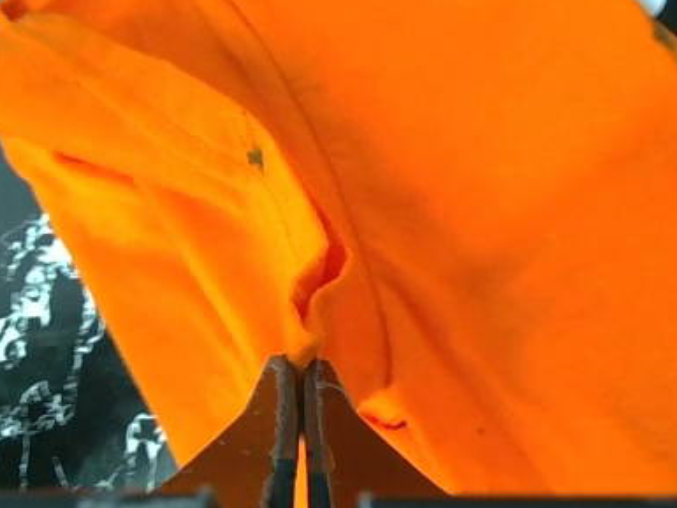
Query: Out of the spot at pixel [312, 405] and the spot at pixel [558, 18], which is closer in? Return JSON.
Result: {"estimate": "spot at pixel [312, 405]"}
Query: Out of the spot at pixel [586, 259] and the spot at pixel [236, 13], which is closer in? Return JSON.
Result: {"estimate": "spot at pixel [586, 259]"}
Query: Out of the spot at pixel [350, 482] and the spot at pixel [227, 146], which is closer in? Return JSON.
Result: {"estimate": "spot at pixel [350, 482]"}
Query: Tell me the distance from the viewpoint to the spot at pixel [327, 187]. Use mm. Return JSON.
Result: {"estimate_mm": 205}
